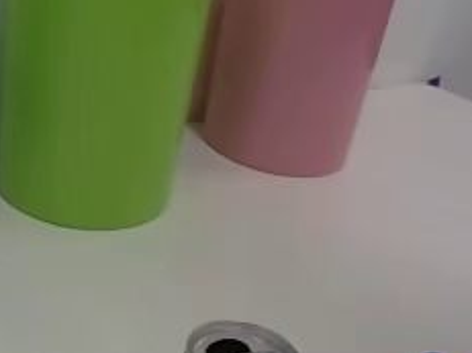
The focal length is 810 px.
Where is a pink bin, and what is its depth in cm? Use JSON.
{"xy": [301, 25], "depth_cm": 71.2}
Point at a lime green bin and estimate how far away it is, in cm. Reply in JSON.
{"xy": [105, 39], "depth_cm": 56.2}
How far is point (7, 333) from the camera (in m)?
0.506
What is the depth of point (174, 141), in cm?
64.5
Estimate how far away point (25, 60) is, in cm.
59.2
